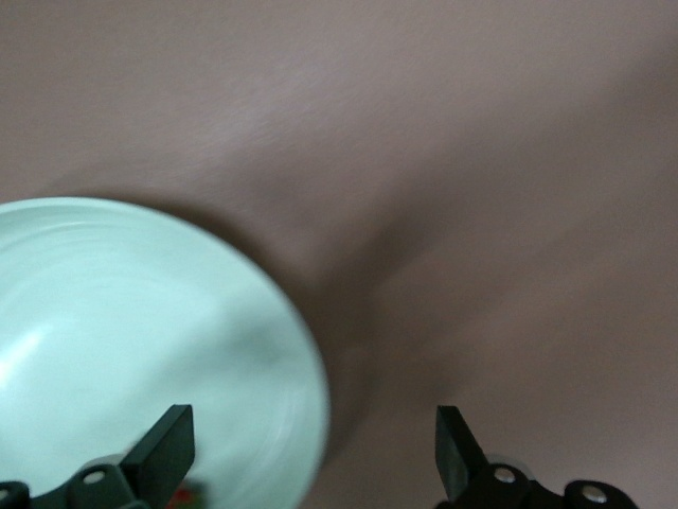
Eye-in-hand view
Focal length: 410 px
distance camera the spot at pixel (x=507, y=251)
20.3 centimeters.
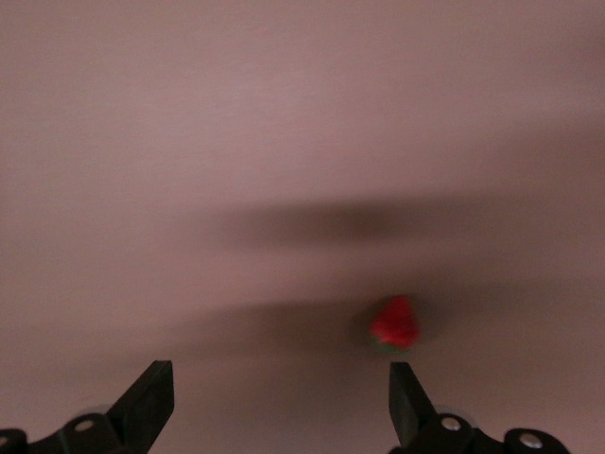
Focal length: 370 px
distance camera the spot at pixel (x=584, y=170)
24.2 centimeters.
